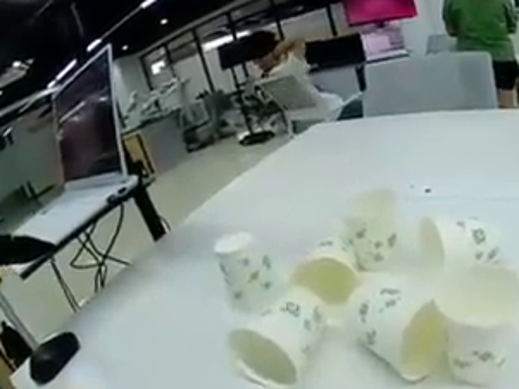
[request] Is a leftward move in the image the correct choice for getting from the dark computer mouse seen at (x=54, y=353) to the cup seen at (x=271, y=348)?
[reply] no
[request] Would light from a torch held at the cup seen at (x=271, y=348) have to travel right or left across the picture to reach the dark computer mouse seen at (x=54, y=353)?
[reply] left
